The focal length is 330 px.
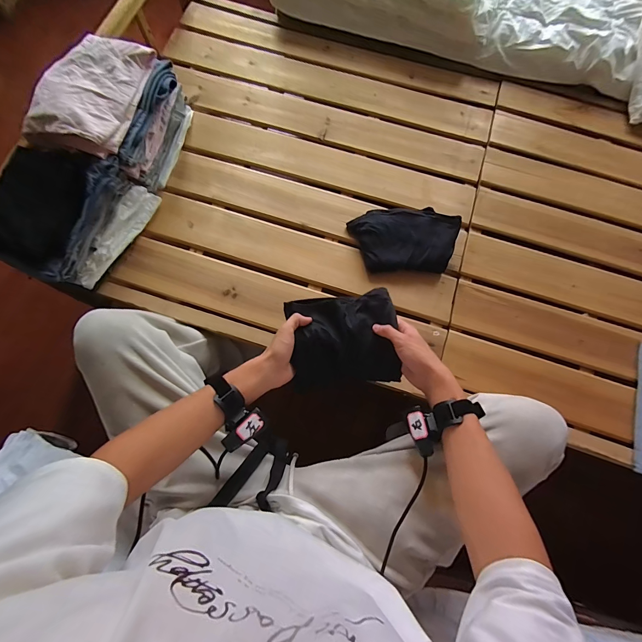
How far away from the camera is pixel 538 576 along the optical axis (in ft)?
1.091

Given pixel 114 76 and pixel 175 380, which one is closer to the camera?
pixel 175 380

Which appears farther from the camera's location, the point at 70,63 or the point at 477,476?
the point at 70,63

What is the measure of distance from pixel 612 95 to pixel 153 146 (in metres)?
1.413

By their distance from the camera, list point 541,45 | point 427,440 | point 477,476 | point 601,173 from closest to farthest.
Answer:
point 477,476, point 427,440, point 601,173, point 541,45

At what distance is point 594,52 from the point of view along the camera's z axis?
101.7 cm

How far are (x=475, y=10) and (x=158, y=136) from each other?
1025 millimetres

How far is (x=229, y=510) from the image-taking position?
401mm

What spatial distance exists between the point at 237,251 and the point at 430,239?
0.476 meters

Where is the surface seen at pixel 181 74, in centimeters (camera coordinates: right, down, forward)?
(-44.5, -78.2, 104.2)

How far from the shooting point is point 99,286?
2.652ft

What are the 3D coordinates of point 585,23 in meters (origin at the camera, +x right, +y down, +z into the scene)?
(0.837, -0.941, 1.037)

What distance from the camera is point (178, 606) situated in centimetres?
22.6

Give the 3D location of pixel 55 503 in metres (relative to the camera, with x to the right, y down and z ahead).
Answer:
(-0.246, 0.169, 0.303)

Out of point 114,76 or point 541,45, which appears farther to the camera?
point 541,45

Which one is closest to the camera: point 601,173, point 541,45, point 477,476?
point 477,476

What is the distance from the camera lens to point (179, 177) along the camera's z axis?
92.8 centimetres

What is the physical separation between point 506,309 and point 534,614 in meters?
0.597

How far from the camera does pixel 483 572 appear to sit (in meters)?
0.362

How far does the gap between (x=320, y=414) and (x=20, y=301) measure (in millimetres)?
1447

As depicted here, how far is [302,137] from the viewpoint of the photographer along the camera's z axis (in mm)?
1002

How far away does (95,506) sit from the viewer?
318 mm

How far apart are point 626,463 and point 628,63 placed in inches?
48.34
